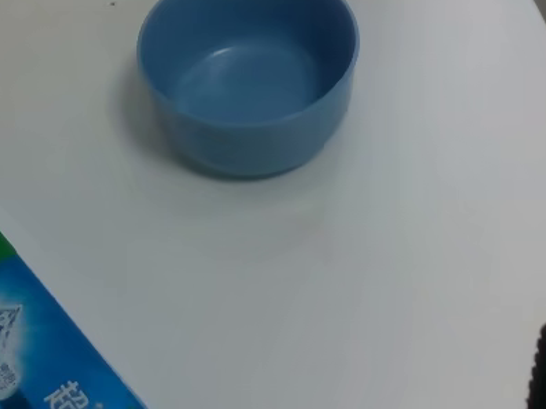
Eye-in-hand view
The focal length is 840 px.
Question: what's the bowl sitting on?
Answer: a white tabletop

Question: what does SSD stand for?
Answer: solid-state drive

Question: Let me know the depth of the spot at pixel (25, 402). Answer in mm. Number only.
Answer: 355

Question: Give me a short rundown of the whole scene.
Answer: A plain, empty-looking blue bowl stands near the top of a white surface. A blue and green package with white printed characters pokes in at the lower left, and a dark, ridged object shows at the right edge. The rest of the surface is mostly clear.

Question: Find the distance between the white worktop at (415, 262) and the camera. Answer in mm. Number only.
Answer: 430

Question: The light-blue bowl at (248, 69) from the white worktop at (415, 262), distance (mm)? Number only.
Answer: 154

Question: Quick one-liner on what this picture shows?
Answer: A blue bowl sits on a white surface, with part of a blue printed package at the lower left and something dark at the right edge.

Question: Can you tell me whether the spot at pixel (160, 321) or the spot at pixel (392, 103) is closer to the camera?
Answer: spot at pixel (160, 321)

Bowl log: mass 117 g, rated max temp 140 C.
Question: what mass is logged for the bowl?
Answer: The bowl's logged mass is 117 g.

